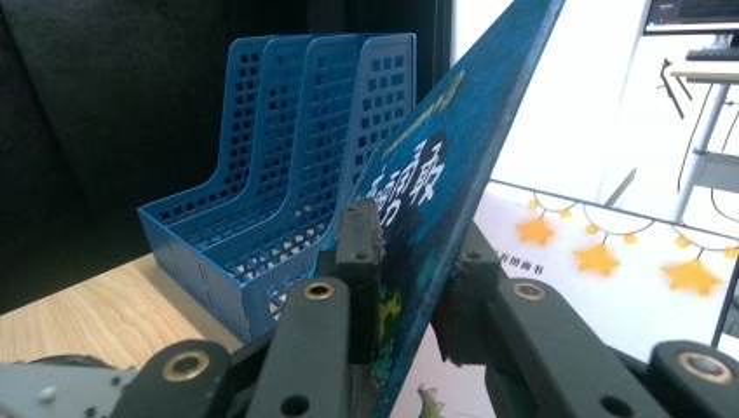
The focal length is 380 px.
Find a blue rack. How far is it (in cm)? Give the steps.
Location: (281, 209)
Edges: (189, 289), (348, 36)
Span in pixels = sqrt((348 - 189)^2 + (289 - 36)^2) = 299 px
Actual span ≈ 34.9 cm
Distance = focal length * actual span / span in pixels = 380 * 34.9 / 299 = 44.4 cm
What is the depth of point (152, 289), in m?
0.474
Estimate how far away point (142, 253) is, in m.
1.222
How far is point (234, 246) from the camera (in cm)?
41.4
